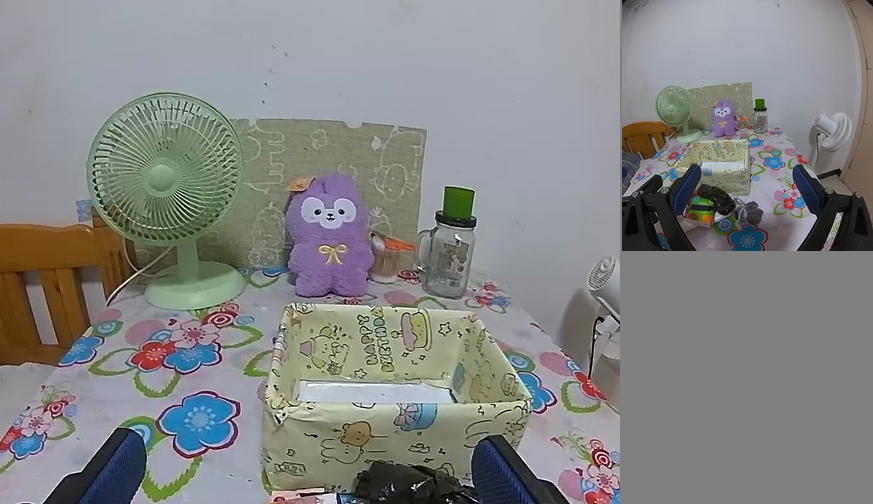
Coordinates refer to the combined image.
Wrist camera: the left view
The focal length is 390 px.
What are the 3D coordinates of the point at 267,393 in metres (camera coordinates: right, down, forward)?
(-0.028, 0.094, 0.248)

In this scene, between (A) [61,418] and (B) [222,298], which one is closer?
(A) [61,418]

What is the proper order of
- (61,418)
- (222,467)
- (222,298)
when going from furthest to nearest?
(222,298), (61,418), (222,467)

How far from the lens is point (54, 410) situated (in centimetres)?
33.5

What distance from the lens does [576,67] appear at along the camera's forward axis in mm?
661

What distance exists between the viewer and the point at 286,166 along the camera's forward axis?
0.718 meters

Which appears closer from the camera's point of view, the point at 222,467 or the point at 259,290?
the point at 222,467

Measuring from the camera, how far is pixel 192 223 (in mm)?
527

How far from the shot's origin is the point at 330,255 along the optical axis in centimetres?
62.7

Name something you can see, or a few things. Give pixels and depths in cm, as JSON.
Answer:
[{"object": "paper-covered pale yellow cartoon box", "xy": [392, 436], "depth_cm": 24.0}]

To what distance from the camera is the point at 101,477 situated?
72mm

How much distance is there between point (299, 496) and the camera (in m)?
0.223

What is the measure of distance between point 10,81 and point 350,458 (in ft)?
3.019

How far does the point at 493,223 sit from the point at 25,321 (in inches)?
42.27

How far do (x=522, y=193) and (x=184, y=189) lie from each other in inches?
26.18

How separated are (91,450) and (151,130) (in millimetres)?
386

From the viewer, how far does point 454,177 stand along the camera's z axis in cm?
73.7

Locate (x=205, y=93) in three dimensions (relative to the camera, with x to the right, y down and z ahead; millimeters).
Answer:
(-187, -297, 664)
